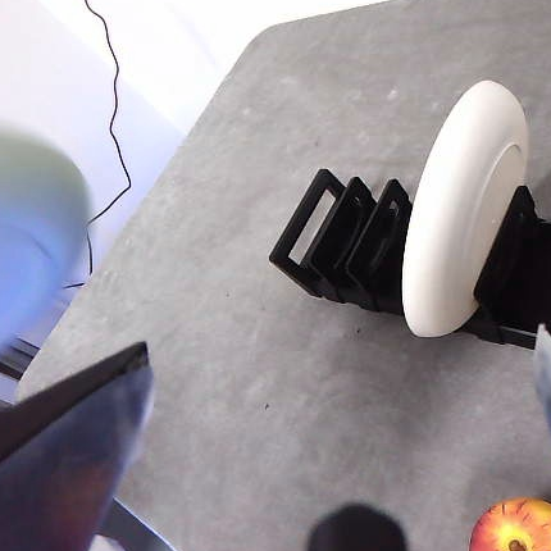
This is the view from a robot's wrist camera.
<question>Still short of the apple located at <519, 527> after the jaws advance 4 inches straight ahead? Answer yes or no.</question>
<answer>Yes.</answer>
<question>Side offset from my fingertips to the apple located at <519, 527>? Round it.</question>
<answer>Looks like 11 centimeters to the right.</answer>
